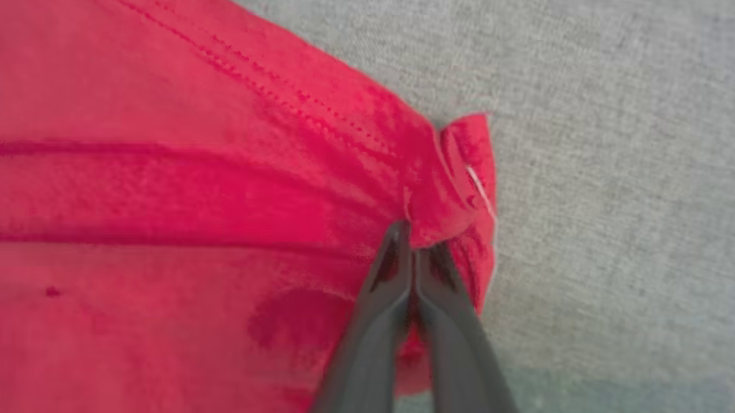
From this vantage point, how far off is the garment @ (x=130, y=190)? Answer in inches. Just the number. 4.3
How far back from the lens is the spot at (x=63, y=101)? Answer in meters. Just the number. 0.109
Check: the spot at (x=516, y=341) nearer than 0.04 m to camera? no
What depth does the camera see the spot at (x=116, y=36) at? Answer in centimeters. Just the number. 10.9
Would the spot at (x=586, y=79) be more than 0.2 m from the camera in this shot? no
